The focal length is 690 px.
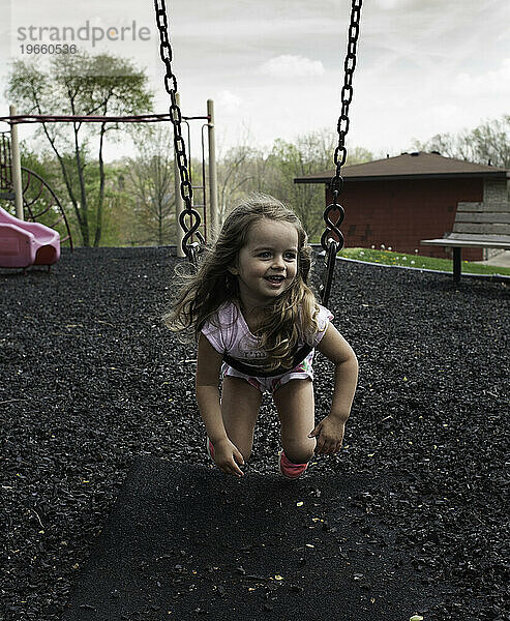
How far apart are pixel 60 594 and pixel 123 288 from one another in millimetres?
5480

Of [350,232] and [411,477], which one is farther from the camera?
[350,232]

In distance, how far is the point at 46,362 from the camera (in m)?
4.68

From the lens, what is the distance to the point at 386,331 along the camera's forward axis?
5410mm

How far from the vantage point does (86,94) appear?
21.9 m

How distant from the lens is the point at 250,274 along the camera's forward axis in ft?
7.33

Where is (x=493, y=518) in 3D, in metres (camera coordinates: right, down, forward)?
(0.90, 0.78, 2.59)

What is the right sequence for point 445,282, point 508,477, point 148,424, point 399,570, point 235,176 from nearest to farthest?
1. point 399,570
2. point 508,477
3. point 148,424
4. point 445,282
5. point 235,176

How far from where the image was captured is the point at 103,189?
78.0 feet

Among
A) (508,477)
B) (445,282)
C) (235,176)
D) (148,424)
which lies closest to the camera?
(508,477)

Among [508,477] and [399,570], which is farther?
[508,477]

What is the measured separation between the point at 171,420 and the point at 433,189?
1497 cm

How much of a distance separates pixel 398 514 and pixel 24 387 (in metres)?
2.47

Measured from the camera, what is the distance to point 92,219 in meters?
24.1

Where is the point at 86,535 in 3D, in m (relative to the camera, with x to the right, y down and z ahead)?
(-0.62, 0.83, 2.54)

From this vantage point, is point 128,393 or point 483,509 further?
point 128,393

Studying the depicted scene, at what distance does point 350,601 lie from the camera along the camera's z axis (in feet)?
7.03

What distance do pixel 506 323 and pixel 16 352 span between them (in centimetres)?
397

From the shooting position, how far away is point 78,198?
78.5 feet

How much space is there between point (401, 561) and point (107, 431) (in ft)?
5.52

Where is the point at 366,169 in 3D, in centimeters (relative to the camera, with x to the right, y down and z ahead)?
(284, -359, 1756)

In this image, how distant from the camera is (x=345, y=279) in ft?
25.4

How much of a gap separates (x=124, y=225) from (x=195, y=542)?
22.8 m
